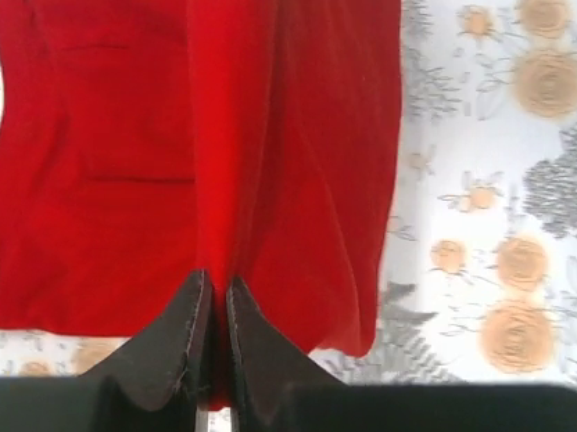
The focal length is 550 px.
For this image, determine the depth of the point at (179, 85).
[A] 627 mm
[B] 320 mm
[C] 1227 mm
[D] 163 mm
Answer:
[B] 320 mm
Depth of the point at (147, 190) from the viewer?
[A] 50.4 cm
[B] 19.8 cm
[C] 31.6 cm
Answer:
[C] 31.6 cm
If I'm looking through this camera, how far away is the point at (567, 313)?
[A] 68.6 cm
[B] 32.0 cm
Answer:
[B] 32.0 cm
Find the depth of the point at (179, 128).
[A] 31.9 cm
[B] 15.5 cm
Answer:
[A] 31.9 cm
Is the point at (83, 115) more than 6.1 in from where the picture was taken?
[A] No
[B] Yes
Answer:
[B] Yes
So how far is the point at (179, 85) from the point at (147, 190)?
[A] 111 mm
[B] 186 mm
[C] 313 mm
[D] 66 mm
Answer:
[D] 66 mm
